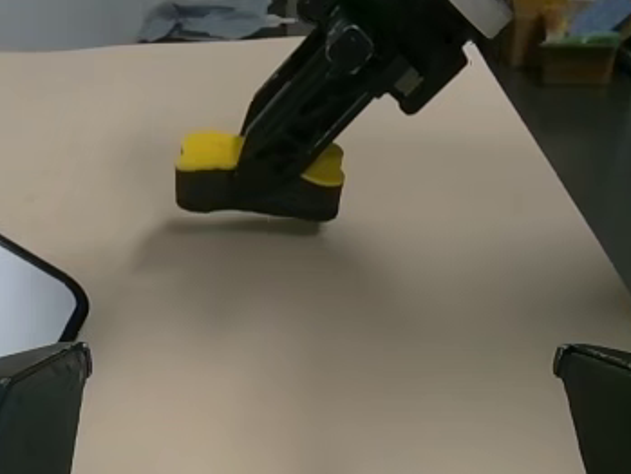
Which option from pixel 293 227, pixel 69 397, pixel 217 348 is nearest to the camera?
pixel 69 397

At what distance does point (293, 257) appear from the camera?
30.1 centimetres

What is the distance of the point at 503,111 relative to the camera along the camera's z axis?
443 mm

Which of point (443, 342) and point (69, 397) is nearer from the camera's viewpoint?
point (69, 397)

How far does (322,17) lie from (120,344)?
13.5 cm

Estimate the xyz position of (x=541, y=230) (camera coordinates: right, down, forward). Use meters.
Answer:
(0.098, -0.002, 0.319)

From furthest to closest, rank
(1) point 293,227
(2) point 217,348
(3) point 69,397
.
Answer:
(1) point 293,227 > (2) point 217,348 > (3) point 69,397

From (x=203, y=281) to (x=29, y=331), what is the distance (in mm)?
80

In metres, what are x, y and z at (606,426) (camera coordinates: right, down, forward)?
(0.037, 0.024, 0.091)

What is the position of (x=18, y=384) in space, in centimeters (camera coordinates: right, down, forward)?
(-3.1, 1.6, 7.2)

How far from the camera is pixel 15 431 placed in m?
0.070

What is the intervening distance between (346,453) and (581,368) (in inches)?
4.61

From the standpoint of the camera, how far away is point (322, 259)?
29.9cm

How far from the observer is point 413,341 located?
25.0 cm

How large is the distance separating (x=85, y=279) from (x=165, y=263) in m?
0.033

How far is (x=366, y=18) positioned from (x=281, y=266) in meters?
0.102

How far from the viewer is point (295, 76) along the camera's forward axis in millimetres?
266

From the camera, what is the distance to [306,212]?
296mm

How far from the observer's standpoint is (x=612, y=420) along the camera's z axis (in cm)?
8.9

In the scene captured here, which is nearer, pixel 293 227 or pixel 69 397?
pixel 69 397

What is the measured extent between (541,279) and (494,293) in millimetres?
23

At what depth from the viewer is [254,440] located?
208mm
